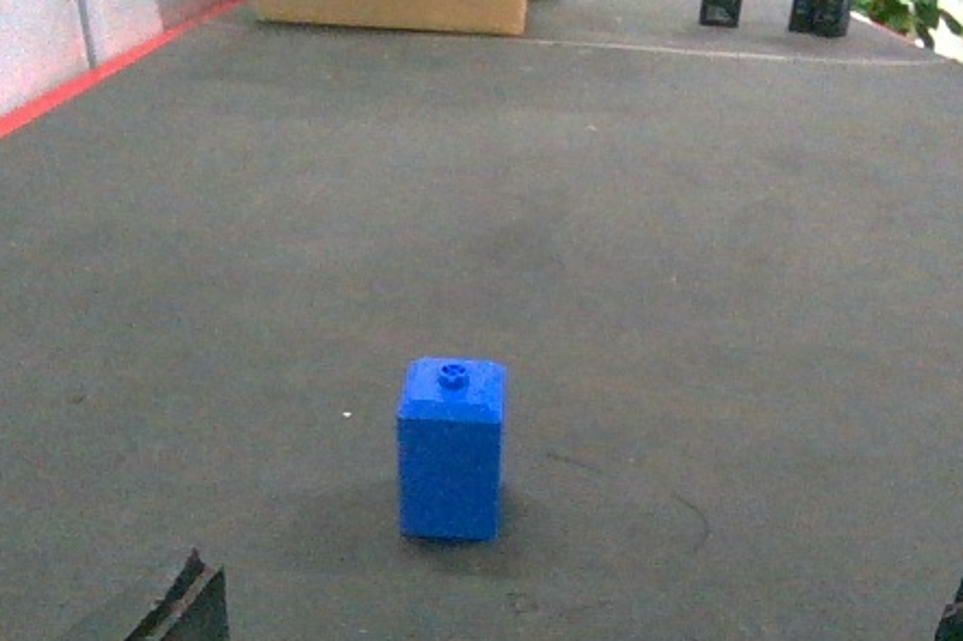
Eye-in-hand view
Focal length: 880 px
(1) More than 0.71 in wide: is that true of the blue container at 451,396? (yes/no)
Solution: yes
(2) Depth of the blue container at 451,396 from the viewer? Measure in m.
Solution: 0.372 m
